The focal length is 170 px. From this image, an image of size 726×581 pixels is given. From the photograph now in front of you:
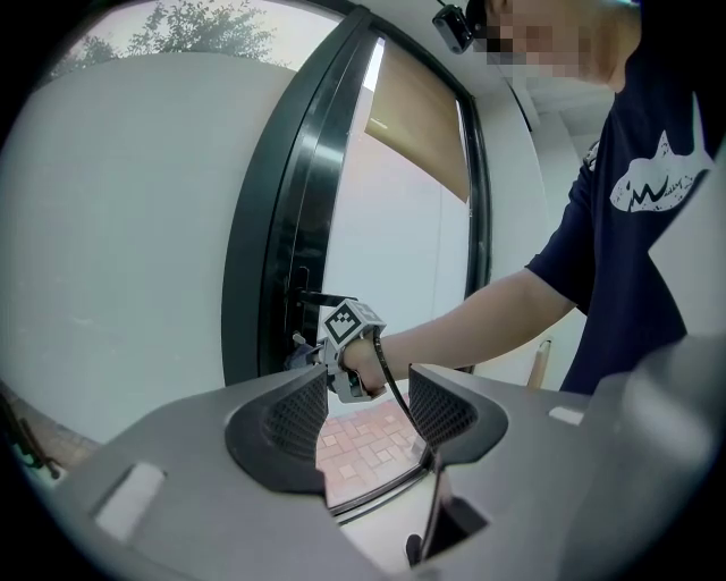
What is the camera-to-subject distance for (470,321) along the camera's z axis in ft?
0.71

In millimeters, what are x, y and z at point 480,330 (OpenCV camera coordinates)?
(161, 59, 208)

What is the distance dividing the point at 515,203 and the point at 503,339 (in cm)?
81.8

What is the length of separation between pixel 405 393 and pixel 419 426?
579 mm

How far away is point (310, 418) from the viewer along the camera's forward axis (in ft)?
0.23

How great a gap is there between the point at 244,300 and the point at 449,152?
0.87 metres

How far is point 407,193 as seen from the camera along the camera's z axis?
486 mm

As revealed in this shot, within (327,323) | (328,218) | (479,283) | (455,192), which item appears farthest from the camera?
(479,283)

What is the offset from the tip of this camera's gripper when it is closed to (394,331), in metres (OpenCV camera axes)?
(0.083, 0.079, 0.397)

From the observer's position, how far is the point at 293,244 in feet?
0.98

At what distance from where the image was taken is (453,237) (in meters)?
0.63

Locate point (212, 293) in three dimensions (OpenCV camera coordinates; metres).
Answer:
(-0.264, 0.009, 0.241)

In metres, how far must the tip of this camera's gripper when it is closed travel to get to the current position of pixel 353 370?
0.17

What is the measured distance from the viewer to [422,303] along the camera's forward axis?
560mm

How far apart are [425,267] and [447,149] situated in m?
0.53

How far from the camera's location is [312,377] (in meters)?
0.08

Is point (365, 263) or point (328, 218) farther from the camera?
point (365, 263)

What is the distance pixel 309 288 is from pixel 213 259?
18.7 cm

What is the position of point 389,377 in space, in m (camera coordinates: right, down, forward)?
(0.037, 0.130, 0.231)

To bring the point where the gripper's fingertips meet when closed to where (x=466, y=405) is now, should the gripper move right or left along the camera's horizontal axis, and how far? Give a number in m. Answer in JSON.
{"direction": "right", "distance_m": 0.029}

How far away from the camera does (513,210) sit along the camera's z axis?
2.039 feet

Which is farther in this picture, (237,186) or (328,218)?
(328,218)

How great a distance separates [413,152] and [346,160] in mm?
263

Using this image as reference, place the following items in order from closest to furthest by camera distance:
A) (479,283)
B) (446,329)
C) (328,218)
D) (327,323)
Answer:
1. (446,329)
2. (327,323)
3. (328,218)
4. (479,283)

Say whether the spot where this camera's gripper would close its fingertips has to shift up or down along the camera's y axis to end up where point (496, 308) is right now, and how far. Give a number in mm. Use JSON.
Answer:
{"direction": "up", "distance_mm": 26}

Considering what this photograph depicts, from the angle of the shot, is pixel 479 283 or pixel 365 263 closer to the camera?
pixel 365 263

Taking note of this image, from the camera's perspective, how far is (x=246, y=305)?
0.817ft
